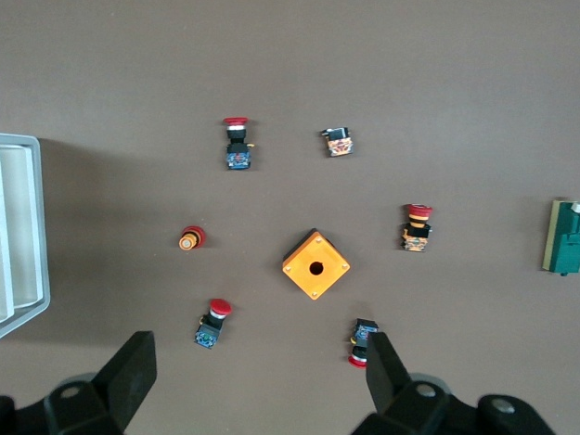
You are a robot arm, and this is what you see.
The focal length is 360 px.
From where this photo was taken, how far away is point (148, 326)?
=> 62.4 cm
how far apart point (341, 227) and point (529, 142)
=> 33.9 cm
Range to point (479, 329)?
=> 64.0 cm
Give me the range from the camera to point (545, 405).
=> 66.9 cm
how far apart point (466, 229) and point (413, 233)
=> 10.4 cm
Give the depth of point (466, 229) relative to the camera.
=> 60.8 cm
